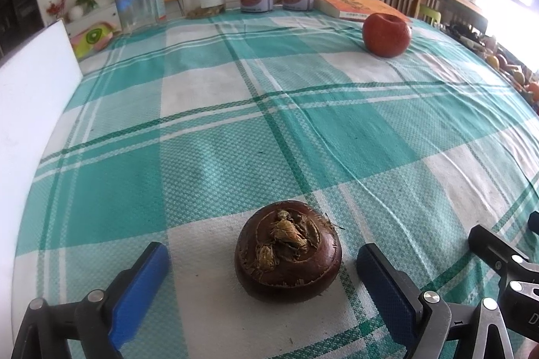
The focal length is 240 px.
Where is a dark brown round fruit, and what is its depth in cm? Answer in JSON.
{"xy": [288, 249], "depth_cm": 8.9}
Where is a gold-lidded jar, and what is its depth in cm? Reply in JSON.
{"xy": [138, 0], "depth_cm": 29.1}
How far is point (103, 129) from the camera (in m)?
0.17
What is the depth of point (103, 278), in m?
0.10
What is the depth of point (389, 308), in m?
0.07
